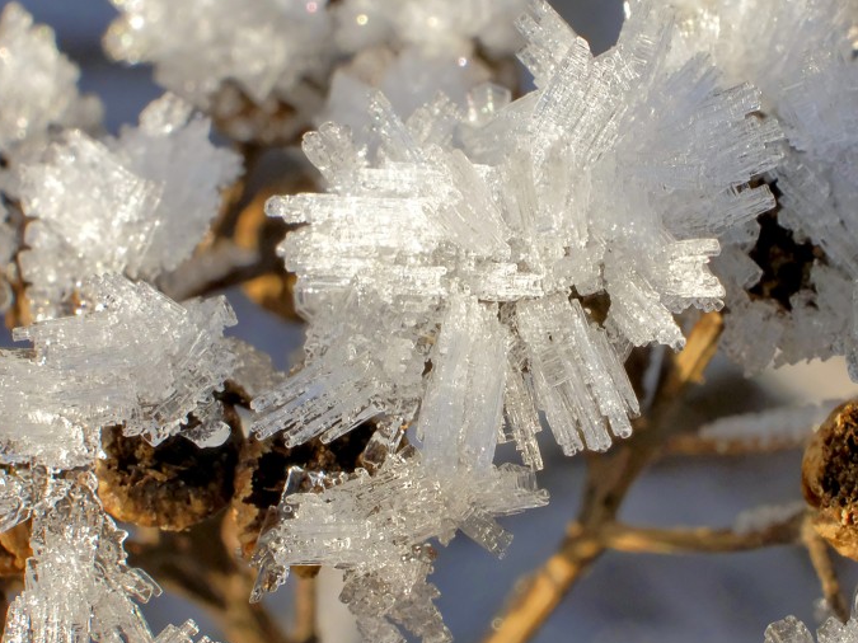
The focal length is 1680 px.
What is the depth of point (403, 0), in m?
0.07
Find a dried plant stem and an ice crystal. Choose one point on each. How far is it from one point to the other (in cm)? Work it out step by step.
Dried plant stem: pixel (701, 536), depth ~ 6.0 cm
Ice crystal: pixel (520, 234), depth ~ 4.6 cm
Difference in the image plane ~ 1.3 cm
Depth difference = 6.0 - 4.6 = 1.4 cm
Distance = sqrt(difference in the image plane**2 + depth difference**2) = sqrt(1.3**2 + 1.4**2) = 1.9 cm
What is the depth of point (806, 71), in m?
0.05
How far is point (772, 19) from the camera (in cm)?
5.2
